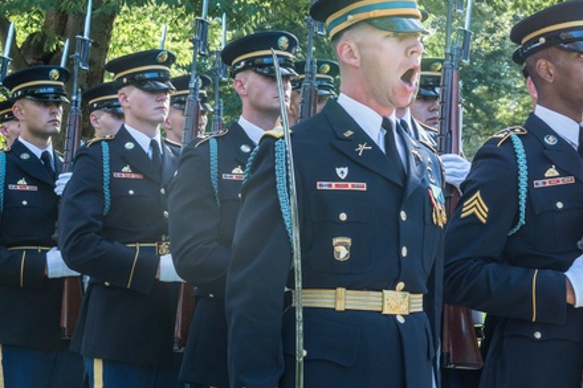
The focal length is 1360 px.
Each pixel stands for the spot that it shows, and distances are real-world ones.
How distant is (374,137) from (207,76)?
152 inches

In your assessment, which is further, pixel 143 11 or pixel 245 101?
pixel 143 11

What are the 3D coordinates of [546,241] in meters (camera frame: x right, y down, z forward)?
(0.86, 0.16, 4.58)

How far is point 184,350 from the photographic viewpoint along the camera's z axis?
5.67 m

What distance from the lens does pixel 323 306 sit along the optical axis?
3.78 metres

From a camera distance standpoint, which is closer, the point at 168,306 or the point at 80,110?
the point at 168,306

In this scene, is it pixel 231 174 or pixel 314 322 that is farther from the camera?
pixel 231 174

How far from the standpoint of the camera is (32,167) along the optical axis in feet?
21.6

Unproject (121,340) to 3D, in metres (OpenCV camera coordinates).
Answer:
(-0.73, 0.63, 5.93)

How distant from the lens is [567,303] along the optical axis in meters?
4.43

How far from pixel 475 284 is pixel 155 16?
8.82 metres

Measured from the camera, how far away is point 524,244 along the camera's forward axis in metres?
4.60

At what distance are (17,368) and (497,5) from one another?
8630mm

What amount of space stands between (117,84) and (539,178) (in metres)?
2.82

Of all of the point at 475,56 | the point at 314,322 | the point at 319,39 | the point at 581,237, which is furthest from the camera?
the point at 475,56

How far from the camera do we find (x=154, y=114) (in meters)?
6.39

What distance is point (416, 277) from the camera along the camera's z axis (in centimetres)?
385

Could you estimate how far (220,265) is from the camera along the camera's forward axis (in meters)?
5.19

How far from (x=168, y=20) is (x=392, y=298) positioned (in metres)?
9.73

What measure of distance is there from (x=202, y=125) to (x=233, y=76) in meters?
1.06

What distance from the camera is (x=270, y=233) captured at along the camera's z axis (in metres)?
3.73

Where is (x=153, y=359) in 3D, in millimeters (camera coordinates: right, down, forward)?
(-600, 717, 5954)

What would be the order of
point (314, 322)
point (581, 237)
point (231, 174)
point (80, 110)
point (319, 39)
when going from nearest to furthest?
point (314, 322)
point (581, 237)
point (231, 174)
point (80, 110)
point (319, 39)
